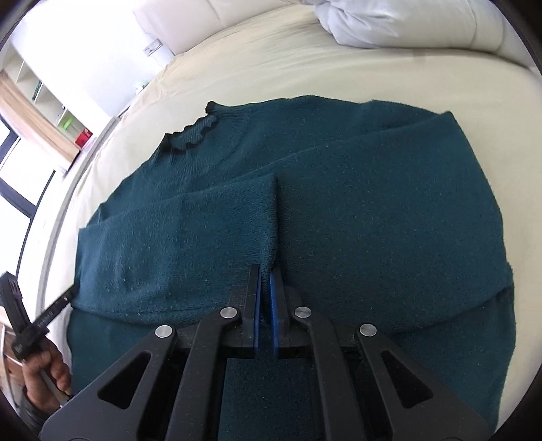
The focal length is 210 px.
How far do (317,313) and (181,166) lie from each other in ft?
0.64

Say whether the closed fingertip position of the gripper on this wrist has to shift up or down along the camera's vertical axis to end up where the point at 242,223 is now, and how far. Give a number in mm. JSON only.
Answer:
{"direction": "up", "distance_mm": 31}

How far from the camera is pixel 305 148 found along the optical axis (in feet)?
0.51

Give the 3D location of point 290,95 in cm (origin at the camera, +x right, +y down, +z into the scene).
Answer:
(2.8, -13.1, 20.0)

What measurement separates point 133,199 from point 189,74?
0.47 metres

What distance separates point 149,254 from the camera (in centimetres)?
15.6

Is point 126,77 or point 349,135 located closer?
point 349,135

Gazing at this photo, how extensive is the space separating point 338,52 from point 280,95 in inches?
6.06

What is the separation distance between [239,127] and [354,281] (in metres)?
0.17

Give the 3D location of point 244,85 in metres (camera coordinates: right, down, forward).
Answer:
(-0.029, -0.189, 0.260)

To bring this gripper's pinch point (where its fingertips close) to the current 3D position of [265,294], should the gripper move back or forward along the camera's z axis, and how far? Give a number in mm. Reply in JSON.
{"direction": "back", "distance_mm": 24}

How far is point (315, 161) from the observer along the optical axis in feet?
0.47

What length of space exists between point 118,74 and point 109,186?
177.4cm

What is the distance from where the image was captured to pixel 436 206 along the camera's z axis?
0.09 meters

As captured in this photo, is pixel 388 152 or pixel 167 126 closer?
pixel 388 152

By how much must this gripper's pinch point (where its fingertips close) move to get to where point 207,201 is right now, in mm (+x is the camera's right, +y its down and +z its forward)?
(-45, -47, 25)

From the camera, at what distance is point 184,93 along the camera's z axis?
0.37m

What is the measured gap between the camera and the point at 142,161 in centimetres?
26.9

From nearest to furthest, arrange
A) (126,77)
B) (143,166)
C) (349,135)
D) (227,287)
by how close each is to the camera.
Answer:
(227,287), (349,135), (143,166), (126,77)

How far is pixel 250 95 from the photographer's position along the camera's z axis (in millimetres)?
235

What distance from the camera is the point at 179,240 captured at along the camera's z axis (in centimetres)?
14.8

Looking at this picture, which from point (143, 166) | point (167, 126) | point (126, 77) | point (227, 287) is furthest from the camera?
point (126, 77)

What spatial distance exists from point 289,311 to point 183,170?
0.18 meters

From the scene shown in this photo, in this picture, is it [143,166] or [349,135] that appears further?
[143,166]

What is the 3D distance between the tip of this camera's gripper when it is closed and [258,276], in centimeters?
2.7

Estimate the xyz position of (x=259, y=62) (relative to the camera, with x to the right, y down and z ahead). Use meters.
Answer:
(-0.009, -0.278, 0.303)

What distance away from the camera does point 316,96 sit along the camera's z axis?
0.576 feet
